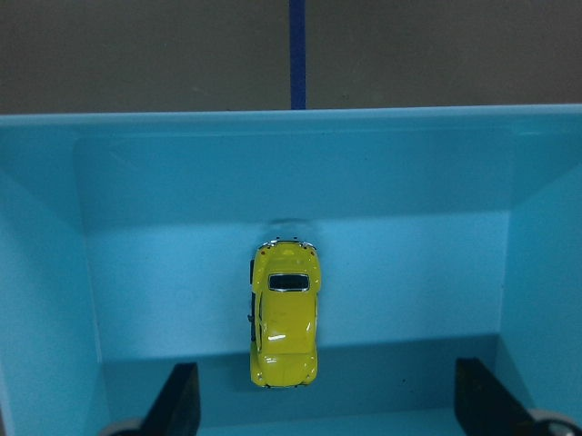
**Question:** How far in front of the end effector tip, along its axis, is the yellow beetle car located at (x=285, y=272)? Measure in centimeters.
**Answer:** I'd say 10.7 cm.

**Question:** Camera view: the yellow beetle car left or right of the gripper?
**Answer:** Left!

